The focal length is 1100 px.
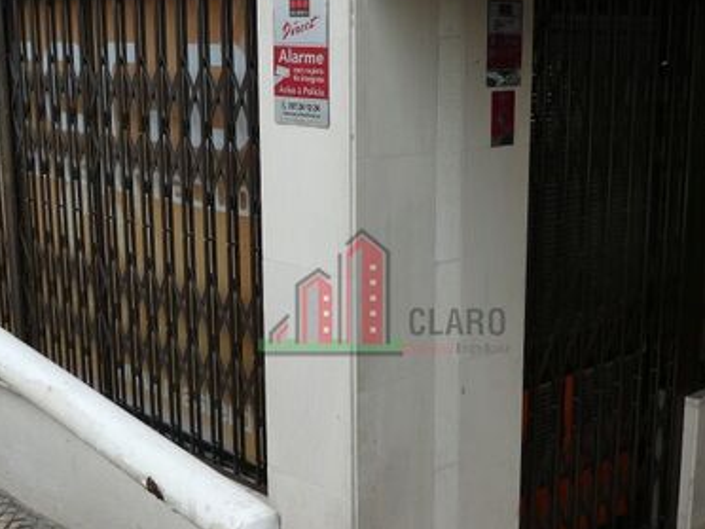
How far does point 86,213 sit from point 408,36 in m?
1.81

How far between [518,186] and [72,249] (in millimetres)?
1939

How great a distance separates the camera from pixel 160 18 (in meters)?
3.64

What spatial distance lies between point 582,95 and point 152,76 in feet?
4.76

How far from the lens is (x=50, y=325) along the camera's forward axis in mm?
4663

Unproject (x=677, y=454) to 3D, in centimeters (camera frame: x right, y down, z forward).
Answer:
(133, 78, 446)

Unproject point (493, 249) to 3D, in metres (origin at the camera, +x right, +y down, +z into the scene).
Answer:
(0.42, -0.05, 3.30)

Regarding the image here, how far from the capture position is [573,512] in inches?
158

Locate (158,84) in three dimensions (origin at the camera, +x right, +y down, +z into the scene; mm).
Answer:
(-647, -600, 3719)

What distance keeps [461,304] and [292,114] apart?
741mm

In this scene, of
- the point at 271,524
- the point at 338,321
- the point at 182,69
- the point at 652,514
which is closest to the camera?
the point at 271,524

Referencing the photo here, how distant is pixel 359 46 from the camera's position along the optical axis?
9.37 feet

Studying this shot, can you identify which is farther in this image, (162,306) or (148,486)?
(162,306)

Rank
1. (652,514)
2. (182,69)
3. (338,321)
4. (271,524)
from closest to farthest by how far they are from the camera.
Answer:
(271,524)
(338,321)
(182,69)
(652,514)

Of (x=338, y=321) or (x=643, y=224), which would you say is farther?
(x=643, y=224)

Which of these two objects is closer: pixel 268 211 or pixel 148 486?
pixel 148 486

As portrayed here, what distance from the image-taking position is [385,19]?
9.53 ft

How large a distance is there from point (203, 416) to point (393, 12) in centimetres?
163

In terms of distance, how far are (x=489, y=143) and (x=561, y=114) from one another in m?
0.53

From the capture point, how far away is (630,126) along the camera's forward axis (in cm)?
396

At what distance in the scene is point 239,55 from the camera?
11.0ft

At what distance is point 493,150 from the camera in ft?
10.6

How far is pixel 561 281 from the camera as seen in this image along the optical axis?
3.77 metres
